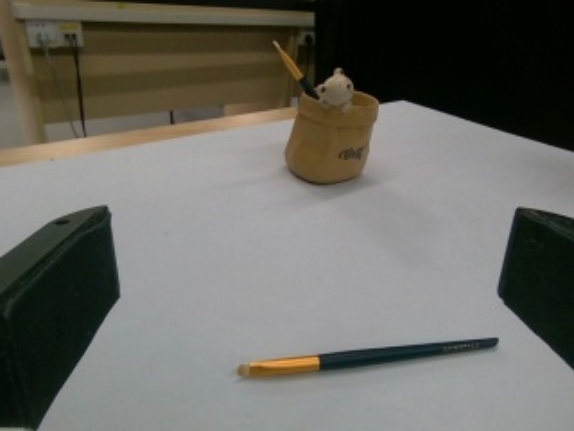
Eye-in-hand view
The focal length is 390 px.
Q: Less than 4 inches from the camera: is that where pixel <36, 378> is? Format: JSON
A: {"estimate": true}
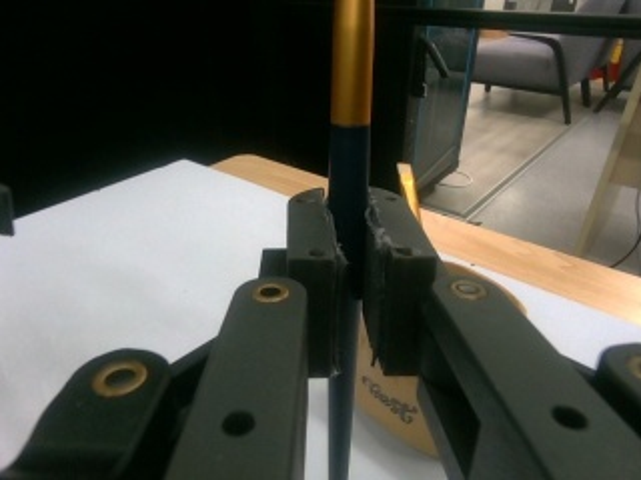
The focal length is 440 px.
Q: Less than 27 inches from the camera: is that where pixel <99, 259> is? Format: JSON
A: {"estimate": true}
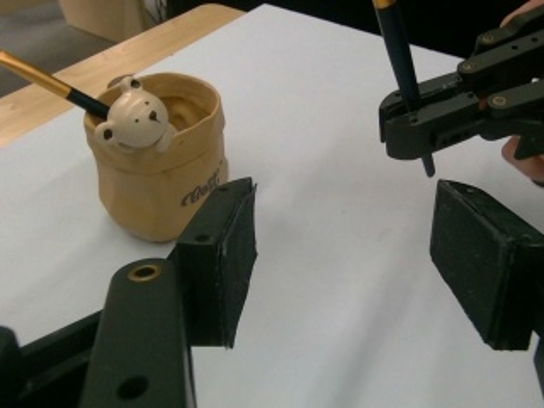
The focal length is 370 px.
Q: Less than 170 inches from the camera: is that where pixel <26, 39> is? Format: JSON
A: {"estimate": true}
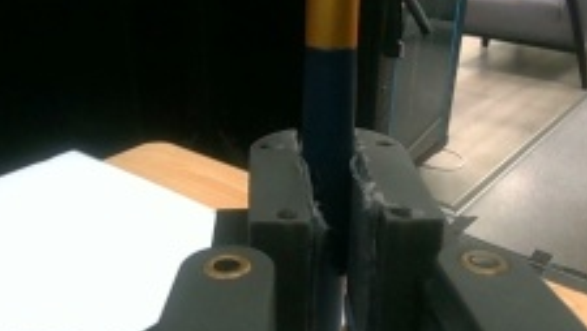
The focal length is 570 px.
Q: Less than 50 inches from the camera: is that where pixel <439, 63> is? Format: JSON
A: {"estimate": false}
